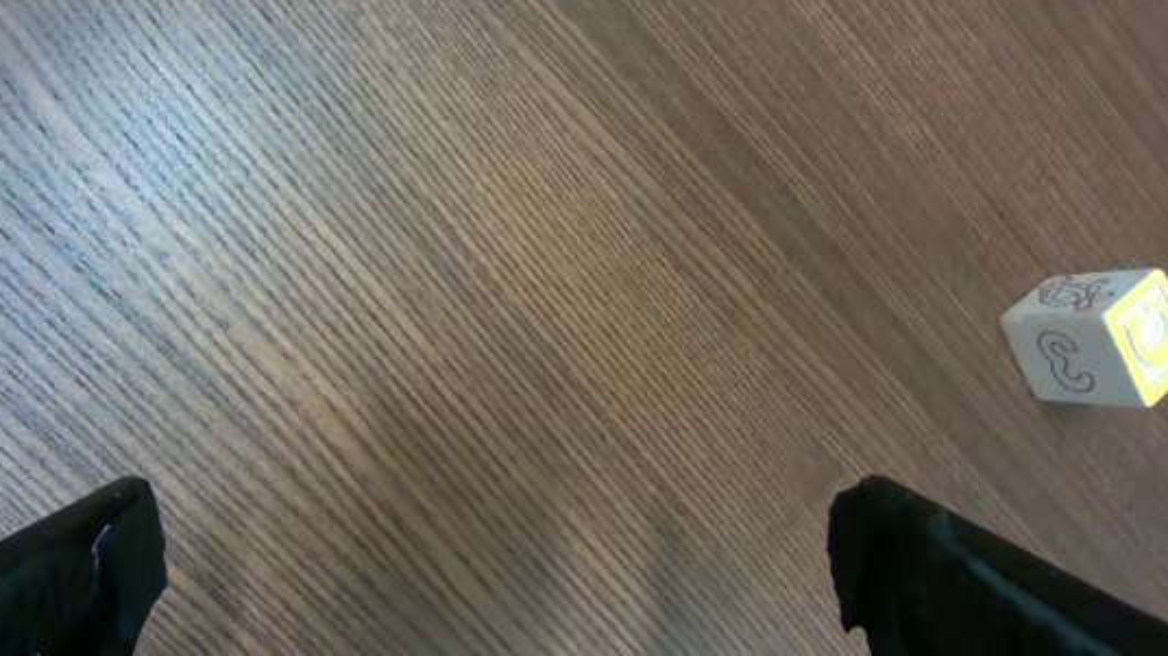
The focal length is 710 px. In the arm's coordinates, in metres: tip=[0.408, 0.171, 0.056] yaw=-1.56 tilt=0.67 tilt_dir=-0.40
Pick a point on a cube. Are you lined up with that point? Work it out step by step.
Cube: pixel (1101, 338)
Spot straight below the gripper: (413, 455)
Gap right in the picture: about 0.187 m
Gap up in the picture: about 0.029 m
Picture right, in the arm's axes = (cos(yaw), sin(yaw)) = (cos(-1.56), sin(-1.56)) = (0.011, -1.000)
Picture up, in the arm's axes = (-sin(yaw), cos(yaw)) = (1.000, 0.011)
Move = gap right * picture right + gap up * picture up = 0.187 * (0.011, -1.000) + 0.029 * (1.000, 0.011) = (0.031, -0.187) m
Target = tip + move = (0.408, 0.171) + (0.031, -0.187) = (0.439, -0.016) m
Length of the move = sqrt(0.031^2 + (-0.187)^2) = 0.190 m
Lined up (within 0.02 m)? 0.190 >= 0.02, so no
